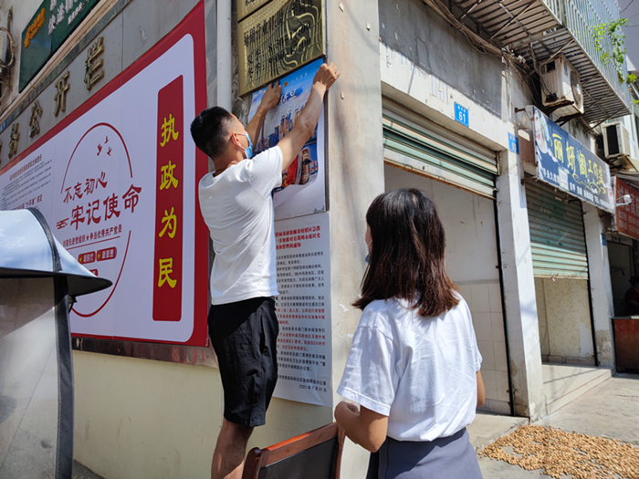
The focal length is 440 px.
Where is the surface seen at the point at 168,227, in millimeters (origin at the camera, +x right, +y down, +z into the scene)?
(-1100, -86, 3191)

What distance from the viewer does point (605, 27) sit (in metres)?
6.68

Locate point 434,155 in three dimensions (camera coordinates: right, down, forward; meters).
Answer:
(1.04, -0.76, 3.94)

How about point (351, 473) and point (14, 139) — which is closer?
point (351, 473)

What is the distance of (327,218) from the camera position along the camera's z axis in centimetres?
231

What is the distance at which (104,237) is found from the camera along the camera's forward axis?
392 cm

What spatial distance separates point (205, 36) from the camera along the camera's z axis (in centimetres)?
301

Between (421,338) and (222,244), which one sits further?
(222,244)

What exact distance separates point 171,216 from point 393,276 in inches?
90.3

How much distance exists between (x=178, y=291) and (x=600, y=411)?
4.97m

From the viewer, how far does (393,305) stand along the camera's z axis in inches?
50.8

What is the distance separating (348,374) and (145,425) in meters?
2.73

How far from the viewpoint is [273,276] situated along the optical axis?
2.11m

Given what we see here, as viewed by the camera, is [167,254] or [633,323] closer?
[167,254]

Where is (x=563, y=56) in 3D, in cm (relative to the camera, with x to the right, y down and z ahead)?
(312, -234, 559)

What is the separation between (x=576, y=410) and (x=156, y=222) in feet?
16.7

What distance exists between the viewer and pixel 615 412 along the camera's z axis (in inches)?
196

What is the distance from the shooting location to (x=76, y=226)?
4375 millimetres

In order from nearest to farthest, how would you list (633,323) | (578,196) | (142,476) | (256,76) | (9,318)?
(9,318)
(256,76)
(142,476)
(578,196)
(633,323)

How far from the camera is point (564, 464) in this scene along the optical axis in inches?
137

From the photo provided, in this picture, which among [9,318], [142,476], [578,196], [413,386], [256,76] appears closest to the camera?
[413,386]

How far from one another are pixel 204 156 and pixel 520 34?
4.04 m

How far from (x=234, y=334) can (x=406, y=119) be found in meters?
2.47
